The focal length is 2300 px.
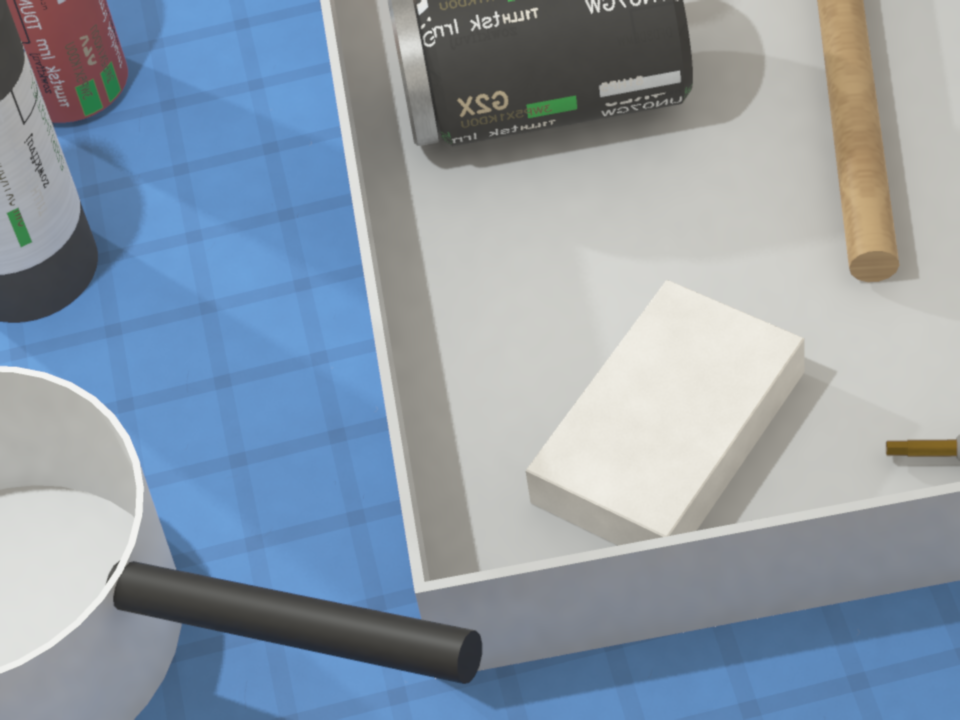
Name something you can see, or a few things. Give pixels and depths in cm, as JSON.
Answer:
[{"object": "jar", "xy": [536, 63], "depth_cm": 117.7}]

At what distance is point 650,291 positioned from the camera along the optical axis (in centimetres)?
116.7

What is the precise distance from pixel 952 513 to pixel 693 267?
22.6 centimetres

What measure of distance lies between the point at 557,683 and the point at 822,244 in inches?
11.12

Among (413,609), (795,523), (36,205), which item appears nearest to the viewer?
(795,523)

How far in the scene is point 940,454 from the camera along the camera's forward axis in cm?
107.8

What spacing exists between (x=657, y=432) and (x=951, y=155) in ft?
0.813

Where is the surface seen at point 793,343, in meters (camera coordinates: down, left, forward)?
(-0.008, -0.150, 1.102)

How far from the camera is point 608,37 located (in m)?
1.176

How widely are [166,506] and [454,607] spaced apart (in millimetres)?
189

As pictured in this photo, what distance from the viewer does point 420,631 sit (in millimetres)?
923

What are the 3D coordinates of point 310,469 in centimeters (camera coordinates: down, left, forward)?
(5.4, 8.3, 112.6)

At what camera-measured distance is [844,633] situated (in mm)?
1040

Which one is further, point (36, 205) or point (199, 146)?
point (199, 146)

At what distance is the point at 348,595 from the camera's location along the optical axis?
3.543 ft

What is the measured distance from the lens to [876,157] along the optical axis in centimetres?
117.5

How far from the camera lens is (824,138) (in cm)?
121.7
